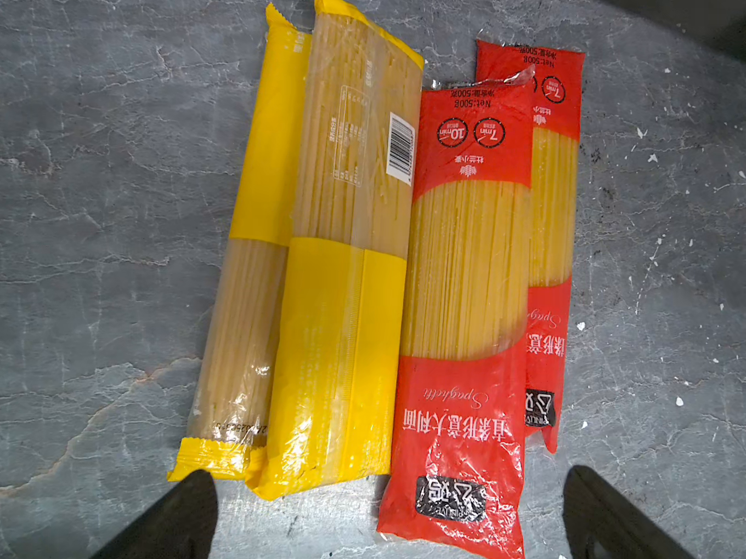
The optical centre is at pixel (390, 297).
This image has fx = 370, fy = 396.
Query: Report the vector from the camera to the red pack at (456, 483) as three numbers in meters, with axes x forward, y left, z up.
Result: (0.214, -0.038, -0.106)
